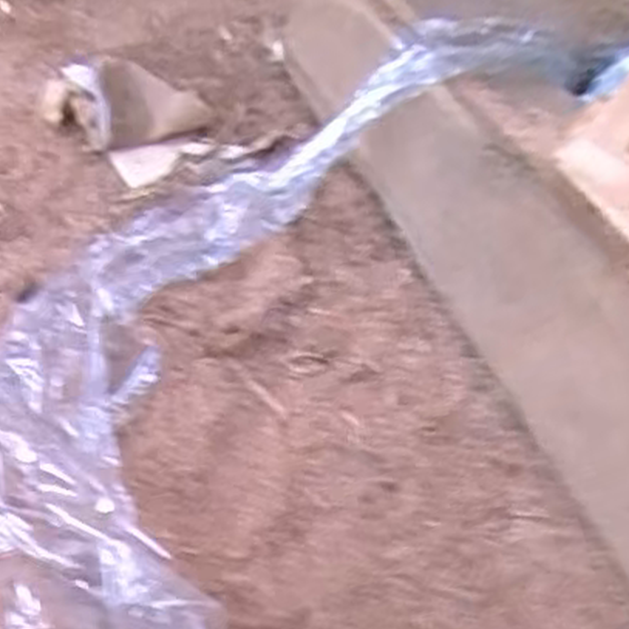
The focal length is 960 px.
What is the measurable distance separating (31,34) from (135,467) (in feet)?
2.067

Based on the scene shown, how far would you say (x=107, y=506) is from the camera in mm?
653

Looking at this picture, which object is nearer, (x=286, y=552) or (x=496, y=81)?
(x=286, y=552)

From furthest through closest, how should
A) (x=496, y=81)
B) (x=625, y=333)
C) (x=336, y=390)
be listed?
(x=496, y=81) > (x=336, y=390) > (x=625, y=333)

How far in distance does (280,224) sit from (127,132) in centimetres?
20.2

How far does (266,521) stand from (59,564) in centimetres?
15.7

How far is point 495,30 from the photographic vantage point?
38.16 inches

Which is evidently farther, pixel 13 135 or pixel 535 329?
pixel 13 135

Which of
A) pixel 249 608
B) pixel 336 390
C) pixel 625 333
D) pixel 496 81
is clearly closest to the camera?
pixel 249 608

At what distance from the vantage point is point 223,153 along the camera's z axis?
3.373 ft

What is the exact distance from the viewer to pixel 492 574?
712mm

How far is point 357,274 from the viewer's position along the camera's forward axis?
2.995 ft

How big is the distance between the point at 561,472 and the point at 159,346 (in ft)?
1.094

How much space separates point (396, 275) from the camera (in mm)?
913

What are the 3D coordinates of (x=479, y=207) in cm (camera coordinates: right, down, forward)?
(13.4, -8.6, 83.7)

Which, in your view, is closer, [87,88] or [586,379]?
[586,379]

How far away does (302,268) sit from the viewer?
0.903 metres

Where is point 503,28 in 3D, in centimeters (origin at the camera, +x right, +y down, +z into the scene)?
(17.3, -26.6, 97.3)

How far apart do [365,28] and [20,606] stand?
700 mm

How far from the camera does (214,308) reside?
84.6 cm

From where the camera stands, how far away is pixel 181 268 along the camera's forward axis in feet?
2.898

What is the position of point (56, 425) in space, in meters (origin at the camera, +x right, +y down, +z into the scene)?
(-0.196, 0.084, 0.706)

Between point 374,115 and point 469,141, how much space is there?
9.9 centimetres
